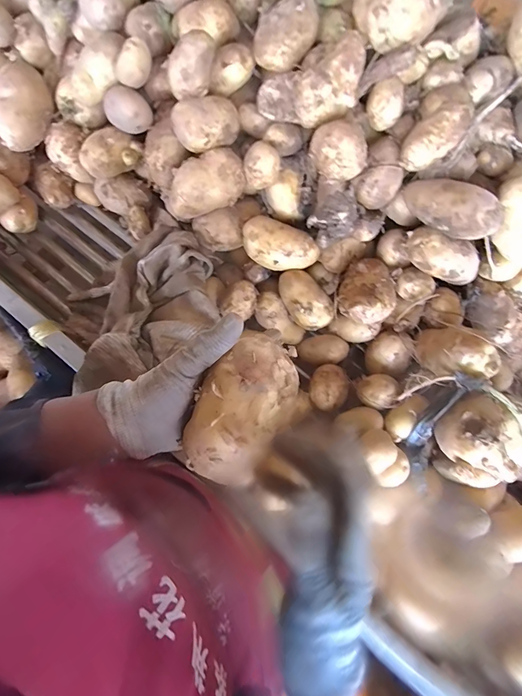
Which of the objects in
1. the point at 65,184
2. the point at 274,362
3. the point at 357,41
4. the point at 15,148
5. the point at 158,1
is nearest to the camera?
the point at 274,362

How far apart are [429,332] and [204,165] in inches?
14.35

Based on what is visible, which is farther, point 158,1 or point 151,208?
point 151,208

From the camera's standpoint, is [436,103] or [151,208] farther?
[151,208]

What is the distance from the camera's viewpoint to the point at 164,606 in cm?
22.0

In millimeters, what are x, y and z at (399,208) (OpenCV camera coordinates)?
(180, -181, 454)

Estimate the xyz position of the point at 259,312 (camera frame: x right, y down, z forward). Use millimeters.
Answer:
(-3, -51, 495)

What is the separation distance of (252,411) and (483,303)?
372 millimetres

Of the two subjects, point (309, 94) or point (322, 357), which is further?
point (322, 357)

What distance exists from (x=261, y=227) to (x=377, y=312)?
7.24 inches

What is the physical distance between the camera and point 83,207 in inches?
22.84

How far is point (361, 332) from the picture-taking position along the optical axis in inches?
19.47

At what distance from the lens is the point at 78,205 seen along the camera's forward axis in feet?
1.89

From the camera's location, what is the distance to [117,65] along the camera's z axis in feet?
1.40

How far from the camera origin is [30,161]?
532 millimetres

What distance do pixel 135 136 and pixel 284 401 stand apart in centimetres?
43.4

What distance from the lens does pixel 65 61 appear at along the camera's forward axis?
0.50 meters

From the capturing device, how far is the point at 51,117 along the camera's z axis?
491 millimetres

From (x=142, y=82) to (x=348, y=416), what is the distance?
0.49m

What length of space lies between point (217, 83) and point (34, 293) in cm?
40.3

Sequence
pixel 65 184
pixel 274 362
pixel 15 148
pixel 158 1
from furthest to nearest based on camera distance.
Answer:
1. pixel 65 184
2. pixel 15 148
3. pixel 158 1
4. pixel 274 362

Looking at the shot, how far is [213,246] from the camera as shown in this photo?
48.9 centimetres

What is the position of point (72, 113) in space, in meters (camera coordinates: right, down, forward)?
(-0.265, -0.330, 0.494)
